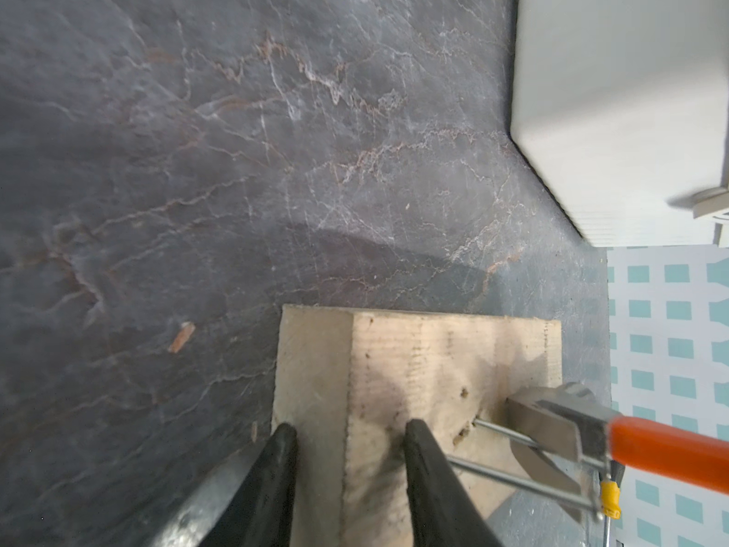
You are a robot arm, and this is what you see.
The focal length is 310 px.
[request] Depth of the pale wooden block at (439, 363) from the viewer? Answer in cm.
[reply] 11.2 cm
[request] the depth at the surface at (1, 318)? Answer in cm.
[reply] 6.3 cm
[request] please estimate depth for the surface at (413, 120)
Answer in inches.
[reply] 6.8 in
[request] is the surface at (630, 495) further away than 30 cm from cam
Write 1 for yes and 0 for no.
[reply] 1
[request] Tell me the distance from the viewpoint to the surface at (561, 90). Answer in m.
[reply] 0.238 m
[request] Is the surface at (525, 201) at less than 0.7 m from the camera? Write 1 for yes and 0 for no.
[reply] 1
